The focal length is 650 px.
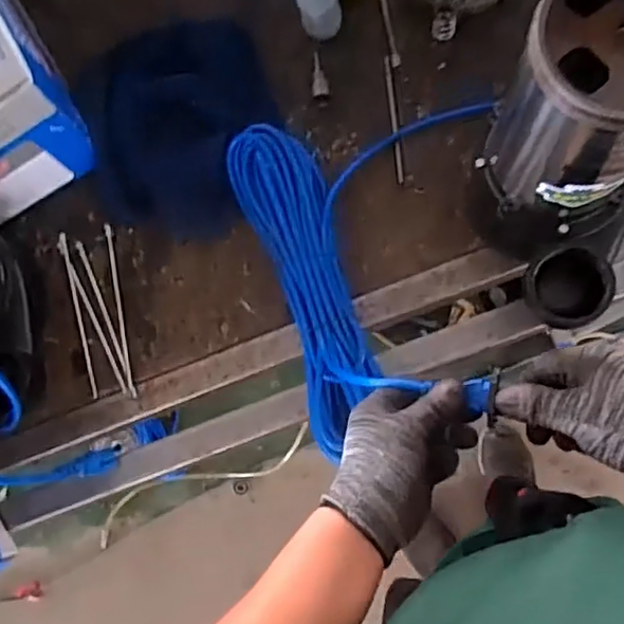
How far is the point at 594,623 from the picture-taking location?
30.3 centimetres

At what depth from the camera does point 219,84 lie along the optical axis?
75.1 centimetres

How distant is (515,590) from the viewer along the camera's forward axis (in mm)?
349

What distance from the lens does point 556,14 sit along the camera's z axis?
0.44 metres

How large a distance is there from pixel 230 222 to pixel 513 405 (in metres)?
0.39

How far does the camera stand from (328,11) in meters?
0.73

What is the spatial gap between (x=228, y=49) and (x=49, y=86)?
212mm

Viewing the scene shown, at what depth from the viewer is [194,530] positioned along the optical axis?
1.45 metres

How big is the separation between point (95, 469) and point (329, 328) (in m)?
0.29

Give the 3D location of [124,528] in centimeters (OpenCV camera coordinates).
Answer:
(-42.9, 50.0, 145.1)

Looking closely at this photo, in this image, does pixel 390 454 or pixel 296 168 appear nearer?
pixel 390 454

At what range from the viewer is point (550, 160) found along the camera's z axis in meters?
0.56

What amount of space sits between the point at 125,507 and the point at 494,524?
3.784 ft

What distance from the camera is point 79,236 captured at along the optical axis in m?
0.75

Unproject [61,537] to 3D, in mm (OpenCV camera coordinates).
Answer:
(-568, 518, 1436)

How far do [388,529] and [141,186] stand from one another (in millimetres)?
480

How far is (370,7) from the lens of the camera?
77.4 centimetres

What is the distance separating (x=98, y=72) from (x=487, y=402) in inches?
23.05

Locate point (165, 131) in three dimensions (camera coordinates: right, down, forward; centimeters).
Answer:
(-16.5, -20.0, 74.0)
